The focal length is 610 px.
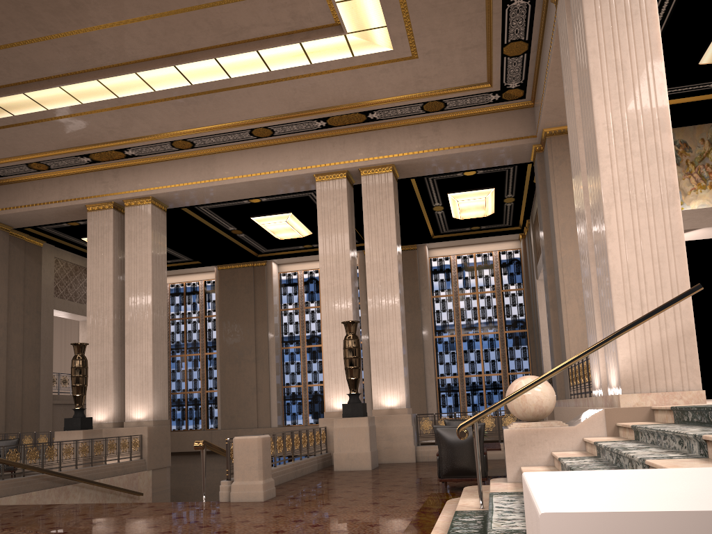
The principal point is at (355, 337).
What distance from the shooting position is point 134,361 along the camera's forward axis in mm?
14162

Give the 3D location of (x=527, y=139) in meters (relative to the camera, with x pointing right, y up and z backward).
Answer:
(3.52, 4.06, -12.56)

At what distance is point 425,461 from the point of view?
12.3m

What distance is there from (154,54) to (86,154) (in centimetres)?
435

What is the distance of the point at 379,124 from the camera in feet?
43.5

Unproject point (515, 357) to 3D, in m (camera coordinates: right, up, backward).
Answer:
(5.07, -0.65, -19.45)

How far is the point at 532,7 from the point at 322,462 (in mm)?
8666

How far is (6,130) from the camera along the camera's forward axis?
12.9 meters

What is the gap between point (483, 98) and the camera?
1240 centimetres

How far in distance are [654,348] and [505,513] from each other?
261cm

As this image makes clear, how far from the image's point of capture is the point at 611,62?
20.2 ft

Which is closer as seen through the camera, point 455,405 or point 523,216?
point 523,216

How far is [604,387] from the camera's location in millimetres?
6822

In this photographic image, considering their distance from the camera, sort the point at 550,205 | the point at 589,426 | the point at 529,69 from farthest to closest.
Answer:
the point at 550,205, the point at 529,69, the point at 589,426

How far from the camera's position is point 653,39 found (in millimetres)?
6097

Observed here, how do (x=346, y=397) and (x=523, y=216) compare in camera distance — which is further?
(x=523, y=216)

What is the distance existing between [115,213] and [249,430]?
8.37 m

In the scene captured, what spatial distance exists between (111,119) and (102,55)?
7.05 feet

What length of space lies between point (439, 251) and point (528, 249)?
3.05 m

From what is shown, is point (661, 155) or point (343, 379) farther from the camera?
point (343, 379)

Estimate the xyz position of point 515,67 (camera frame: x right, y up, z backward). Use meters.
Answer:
(2.95, 4.99, -11.31)

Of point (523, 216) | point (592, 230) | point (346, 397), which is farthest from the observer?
point (523, 216)

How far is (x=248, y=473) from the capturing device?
7.73 metres
